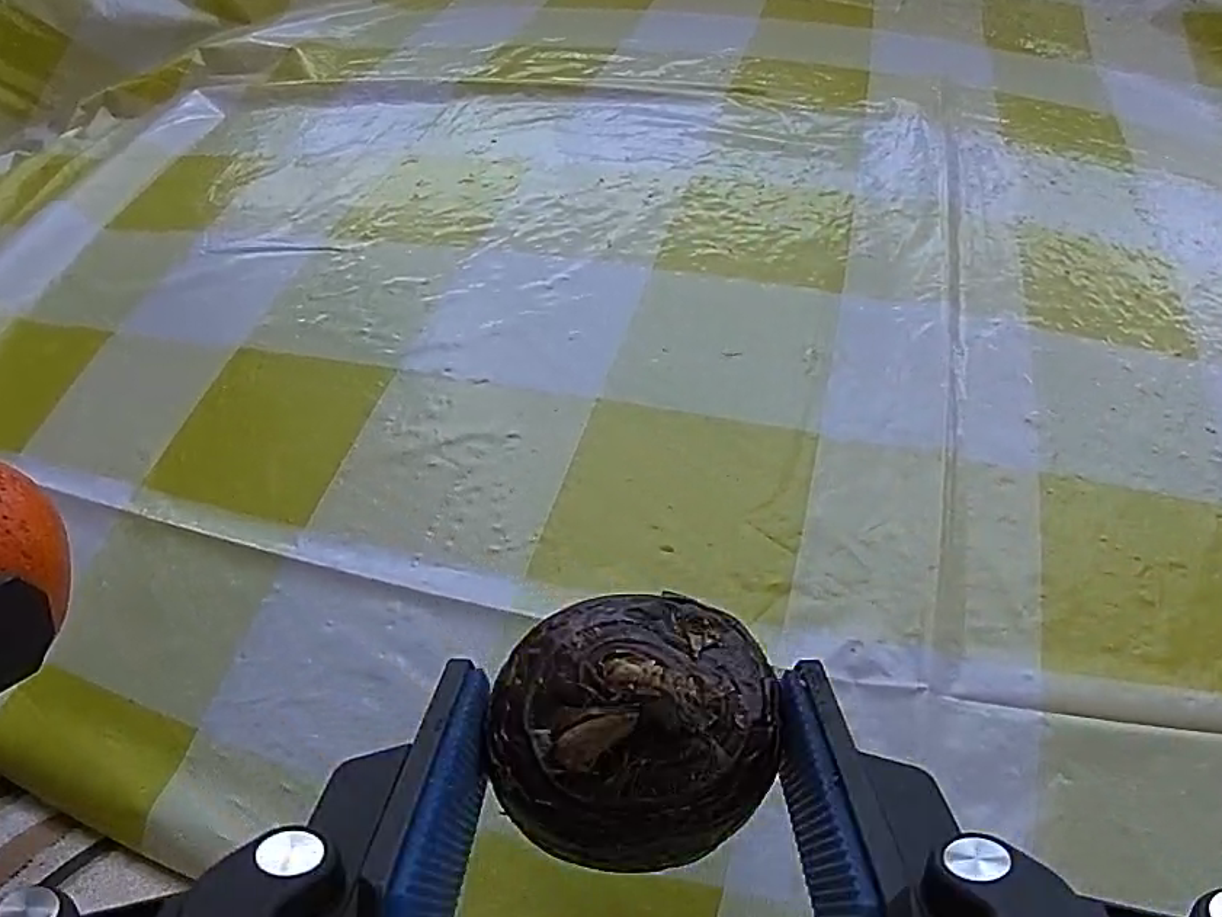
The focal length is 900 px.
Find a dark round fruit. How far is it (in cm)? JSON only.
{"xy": [631, 707], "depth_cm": 10.7}
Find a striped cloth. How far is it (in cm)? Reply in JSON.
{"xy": [1028, 227], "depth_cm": 27.1}
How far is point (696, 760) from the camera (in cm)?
10.6
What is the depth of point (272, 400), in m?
0.234
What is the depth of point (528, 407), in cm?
22.6
